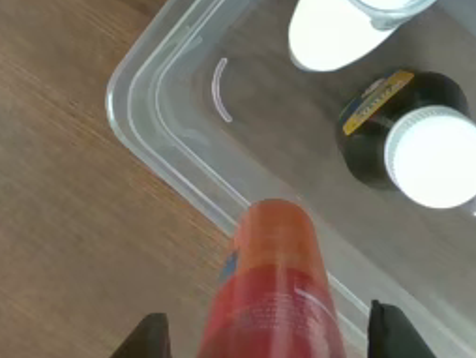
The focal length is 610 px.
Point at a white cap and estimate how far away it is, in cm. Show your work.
Position in the image: (439, 147)
Endpoints: (400, 119), (475, 194)
Apparent span = √((475 - 400)² + (194 - 119)²) = 106 px
Physical span ≈ 3.2 cm
Distance = focal length · physical span / apparent span = 610 · 3.2 / 106 = 18.4 cm
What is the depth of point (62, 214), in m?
0.315
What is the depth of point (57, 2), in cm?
30.3
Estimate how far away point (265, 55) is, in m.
0.300
